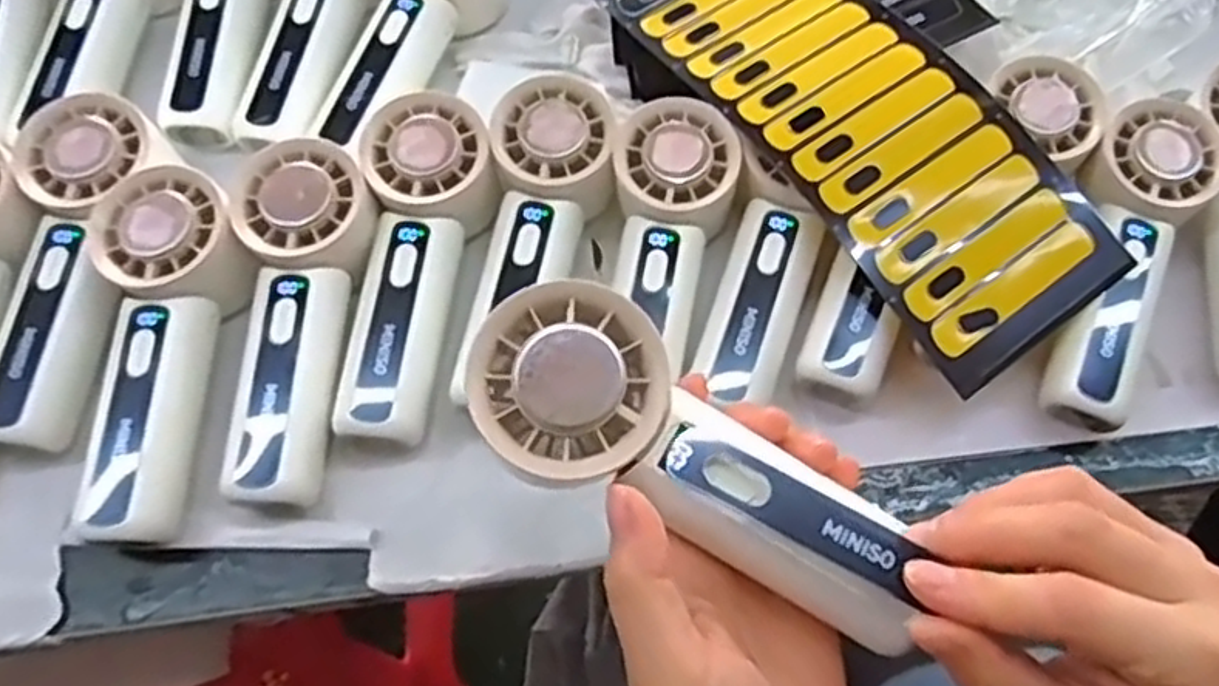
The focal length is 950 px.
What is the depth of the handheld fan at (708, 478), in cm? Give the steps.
Edge pixels: (477, 333), (921, 557)
True size ≈ 14.5 cm
Size in pixels = sqrt((921 - 477)^2 + (557 - 333)^2) = 497 px
Distance = focal length * true size / size in pixels = 950 * 14.5 / 497 = 27.7 cm
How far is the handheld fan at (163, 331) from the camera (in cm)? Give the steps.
Edge pixels: (177, 164), (153, 544)
True size ≈ 15.9 cm
Size in pixels = sqrt((177 - 153)^2 + (544 - 164)^2) = 381 px
Distance = focal length * true size / size in pixels = 950 * 15.9 / 381 = 39.6 cm
